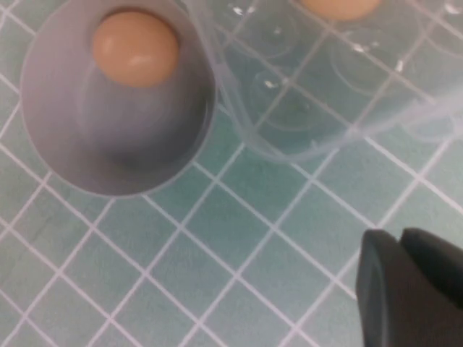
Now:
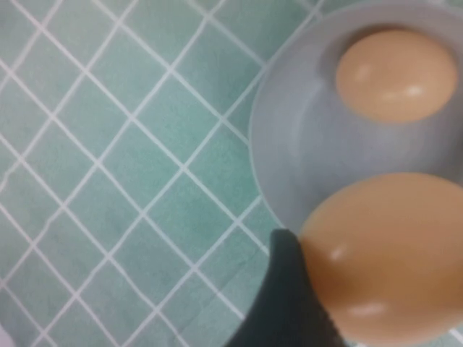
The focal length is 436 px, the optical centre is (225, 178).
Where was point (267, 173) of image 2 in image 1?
[47, 132]
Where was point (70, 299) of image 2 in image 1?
out of view
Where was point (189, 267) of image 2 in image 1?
[4, 227]
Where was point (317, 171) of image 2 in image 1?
[102, 133]
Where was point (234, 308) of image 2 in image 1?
[43, 258]
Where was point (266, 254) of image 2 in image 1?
[68, 208]
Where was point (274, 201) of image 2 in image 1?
[55, 154]
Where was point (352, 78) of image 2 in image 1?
[100, 49]
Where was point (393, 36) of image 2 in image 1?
[129, 17]
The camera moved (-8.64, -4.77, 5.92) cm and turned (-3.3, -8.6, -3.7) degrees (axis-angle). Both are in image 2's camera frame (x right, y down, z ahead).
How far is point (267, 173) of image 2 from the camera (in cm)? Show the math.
In image 1: (47, 132)
Lens distortion: small
Without the rotation = (47, 132) rotated by (3.3, 8.6, 3.7) degrees = (122, 100)
Disparity in x = 122 - 267 = -145 px
Pixels from centre = 122 - 225 = -103 px
Depth = (focal length * move right - pixels from centre * move ahead) / disparity = (436 * (-8.64) - (-103) * 5.92) / (-145) = (-3767.04 - (-609.76)) / (-145) = -3157.28 / (-145) = 21.8 cm
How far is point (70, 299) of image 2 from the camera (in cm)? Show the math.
In image 1: out of view, so can't triangulate
Depth ≈ 30.3 cm
